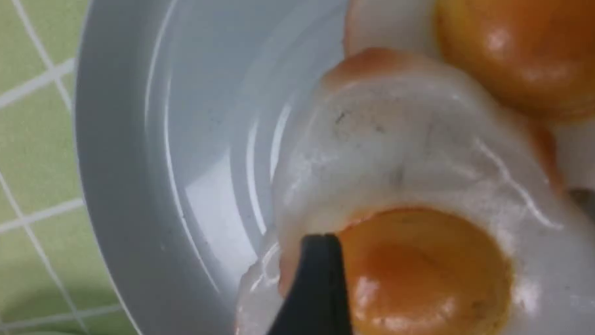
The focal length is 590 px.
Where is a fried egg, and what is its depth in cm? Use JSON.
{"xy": [418, 174], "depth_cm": 11.7}
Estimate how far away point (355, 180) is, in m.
0.121
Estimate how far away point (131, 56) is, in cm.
15.2
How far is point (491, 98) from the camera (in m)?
0.112
